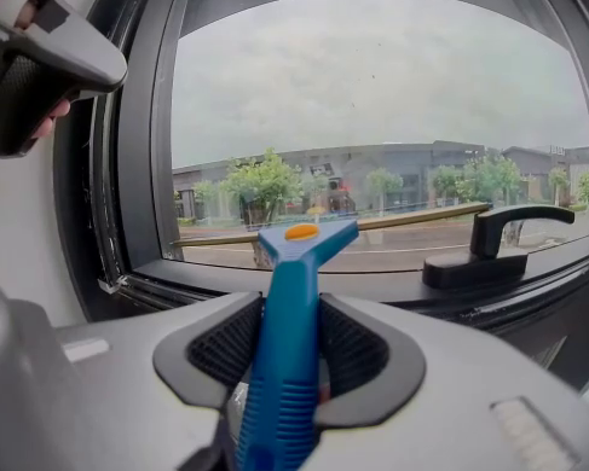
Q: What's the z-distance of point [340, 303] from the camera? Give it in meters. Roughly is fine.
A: 0.09
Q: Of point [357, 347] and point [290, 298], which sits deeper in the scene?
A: point [290, 298]
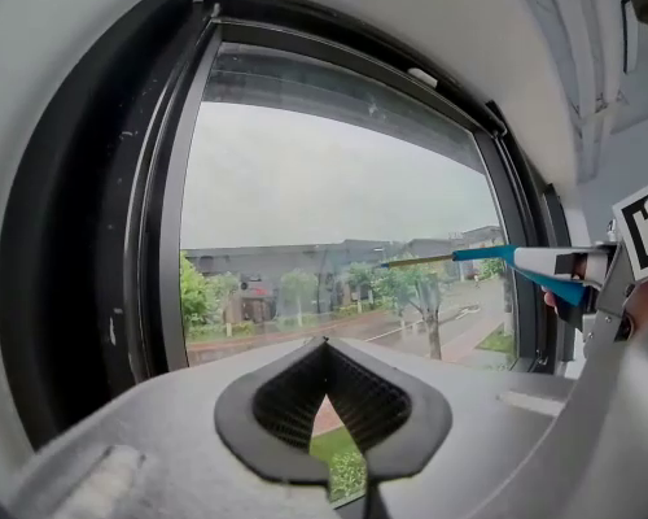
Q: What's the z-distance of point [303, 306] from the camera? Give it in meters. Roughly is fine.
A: 0.22
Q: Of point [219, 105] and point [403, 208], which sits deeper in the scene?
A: point [403, 208]
